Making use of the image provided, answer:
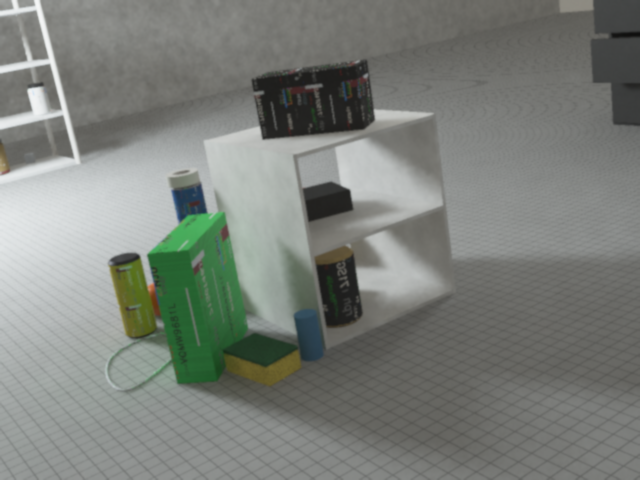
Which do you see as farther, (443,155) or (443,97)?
(443,97)

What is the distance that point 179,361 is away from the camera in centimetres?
112.6

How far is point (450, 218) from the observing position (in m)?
1.669

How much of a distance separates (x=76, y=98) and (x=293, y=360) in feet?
10.964

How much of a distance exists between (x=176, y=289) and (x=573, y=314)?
22.00 inches

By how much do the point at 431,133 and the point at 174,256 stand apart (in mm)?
430

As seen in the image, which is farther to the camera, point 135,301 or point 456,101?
point 456,101

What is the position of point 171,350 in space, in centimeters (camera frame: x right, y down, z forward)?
(-20.6, 15.3, 112.2)

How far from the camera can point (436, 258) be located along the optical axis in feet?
4.269

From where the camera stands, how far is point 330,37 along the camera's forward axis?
4.929m

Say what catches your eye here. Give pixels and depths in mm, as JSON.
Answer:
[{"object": "sponge", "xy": [262, 359], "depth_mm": 1089}]

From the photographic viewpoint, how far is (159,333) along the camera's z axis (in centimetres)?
131.9

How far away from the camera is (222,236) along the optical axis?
1.207m

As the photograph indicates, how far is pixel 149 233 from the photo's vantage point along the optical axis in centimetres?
193.3

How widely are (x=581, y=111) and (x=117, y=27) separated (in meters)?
2.590

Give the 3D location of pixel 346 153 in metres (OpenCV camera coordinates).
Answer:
(0.047, -0.153, 1.426)

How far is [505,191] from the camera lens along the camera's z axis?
179.3 cm

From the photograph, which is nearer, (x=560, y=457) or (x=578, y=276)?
(x=560, y=457)
